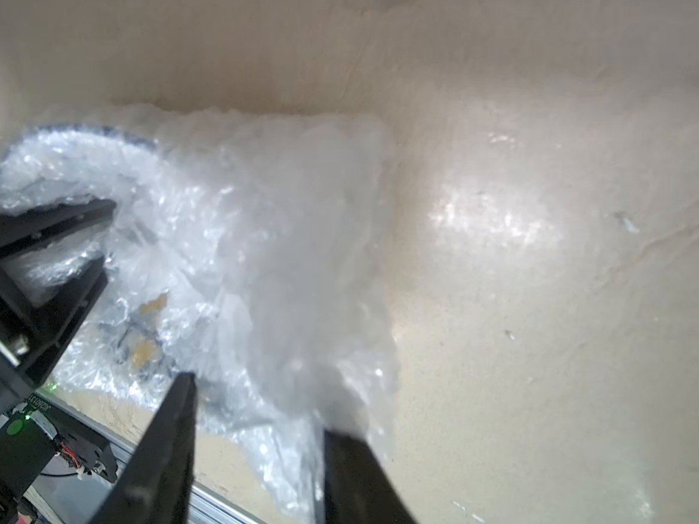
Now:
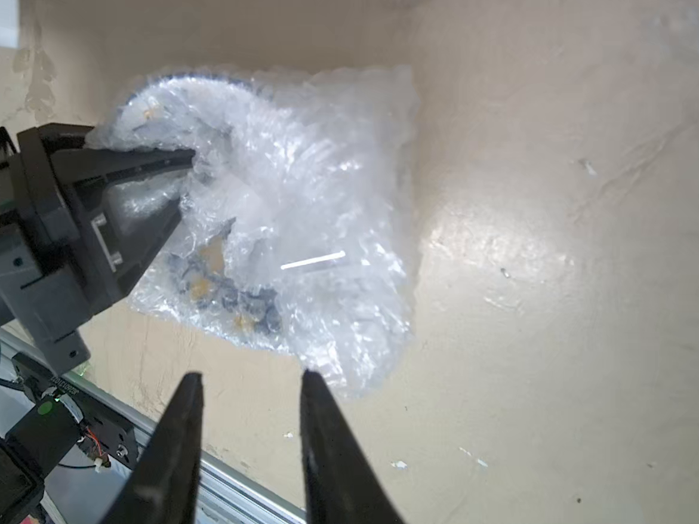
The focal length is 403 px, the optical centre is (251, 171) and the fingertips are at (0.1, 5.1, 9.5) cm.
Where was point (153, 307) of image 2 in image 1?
[83, 386]
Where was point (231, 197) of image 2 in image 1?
[160, 267]
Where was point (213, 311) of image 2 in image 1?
[157, 386]
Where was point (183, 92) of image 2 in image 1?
[73, 148]
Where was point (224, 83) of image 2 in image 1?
[120, 142]
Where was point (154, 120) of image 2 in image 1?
[47, 177]
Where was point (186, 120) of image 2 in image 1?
[88, 176]
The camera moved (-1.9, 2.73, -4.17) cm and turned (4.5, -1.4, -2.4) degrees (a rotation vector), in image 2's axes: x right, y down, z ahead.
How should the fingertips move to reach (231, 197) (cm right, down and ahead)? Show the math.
In image 1: (160, 267)
Lens distortion: small
Without the rotation = (160, 267) rotated by (-4.5, 1.4, 2.4) degrees = (164, 297)
Shift in y = 297 − 197 = 100 px
Pixels from centre = 297 − 171 = 126 px
Depth = (focal length × move down − pixels from centre × move ahead) ÷ shift = (403 × 2.73 − 126 × (-4.17)) ÷ 100 = (1100.19 − (-525.42)) ÷ 100 = 1625.61 ÷ 100 = 16.3 cm
Right of the camera = (x − centre x) × depth ÷ focal length = (231 − 251) × 16.3 ÷ 403 = -0.8 cm
Down from the camera = (y − centre y) × depth ÷ focal length = (197 − 171) × 16.3 ÷ 403 = 1.1 cm
From the fingertips = (right, down, depth) − fingertips = (-0.8, 1.1, 16.3) − (0.1, 5.1, 9.5) = (-0.9, -4.0, 6.8) cm
Between the fingers? no
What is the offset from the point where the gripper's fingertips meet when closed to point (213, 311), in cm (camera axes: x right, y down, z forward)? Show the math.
In image 1: (157, 386)
Lens distortion: small
Without the rotation = (157, 386) rotated by (-4.5, 1.4, 2.4) degrees = (153, 423)
Shift in y = 423 − 311 = 112 px
Pixels from centre = 423 − 171 = 252 px
Depth = (focal length × move down − pixels from centre × move ahead) ÷ shift = (403 × 2.73 − 252 × (-4.17)) ÷ 112 = (1100.19 − (-1050.84)) ÷ 112 = 2151.03 ÷ 112 = 19.2 cm
Right of the camera ≈ -1.8 cm
Down from the camera ≈ 6.2 cm
From the fingertips = (right, down, depth) − fingertips = (-1.8, 6.2, 19.2) − (0.1, 5.1, 9.5) = (-1.9, 1.1, 9.7) cm
Between the fingers? no
